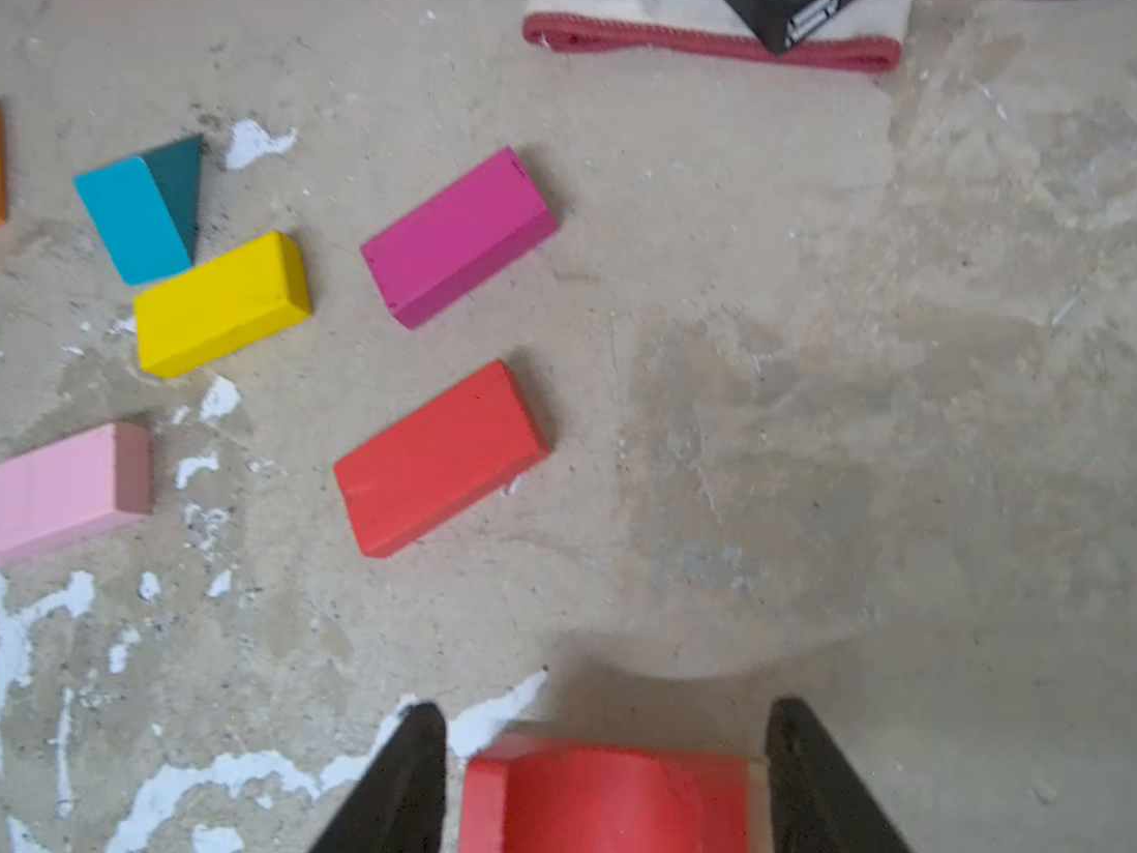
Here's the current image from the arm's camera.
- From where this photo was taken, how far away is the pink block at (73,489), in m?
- 0.229 m
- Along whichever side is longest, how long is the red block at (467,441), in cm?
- 6.0 cm
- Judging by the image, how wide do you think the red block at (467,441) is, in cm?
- 3.1 cm
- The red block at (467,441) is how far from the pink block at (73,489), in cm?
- 13.6 cm
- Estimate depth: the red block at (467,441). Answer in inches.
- 8.2 in
